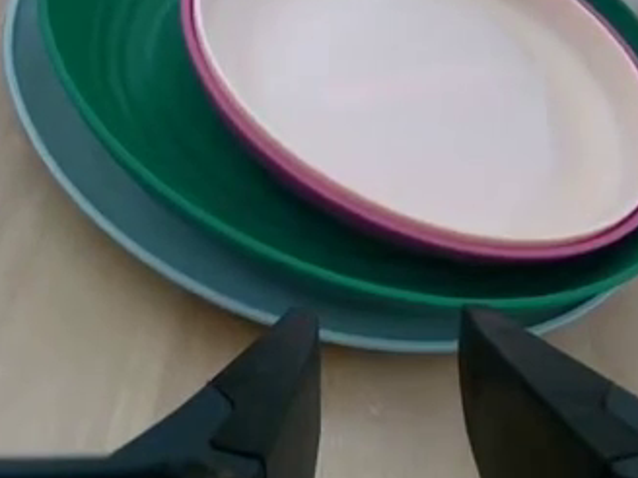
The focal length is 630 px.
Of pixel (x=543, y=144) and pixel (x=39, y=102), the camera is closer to pixel (x=39, y=102).
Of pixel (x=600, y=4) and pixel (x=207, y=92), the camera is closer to pixel (x=207, y=92).
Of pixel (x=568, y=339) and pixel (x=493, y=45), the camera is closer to pixel (x=568, y=339).
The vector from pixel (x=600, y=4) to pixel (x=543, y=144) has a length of 3.4 inches.
